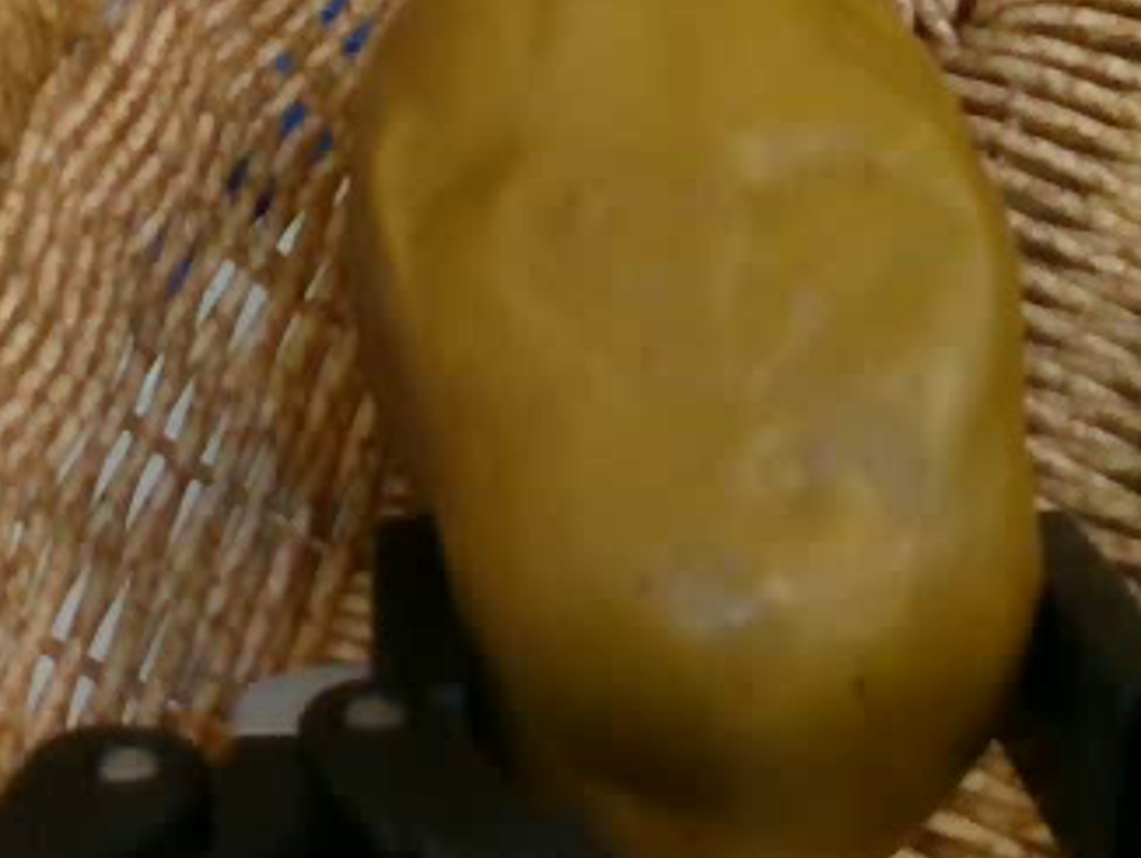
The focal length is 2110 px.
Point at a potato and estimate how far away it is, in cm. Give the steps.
Location: (687, 260)
Edges: (393, 436), (1021, 388)
Size in the image = sqrt((1021 - 393)^2 + (436 - 388)^2) = 630 px
Actual size ≈ 4.8 cm
Distance from the camera = focal length * actual size / size in the image = 2110 * 4.8 / 630 = 16.1 cm
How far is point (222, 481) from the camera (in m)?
0.22
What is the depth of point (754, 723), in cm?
14.8
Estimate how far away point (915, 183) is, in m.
0.16
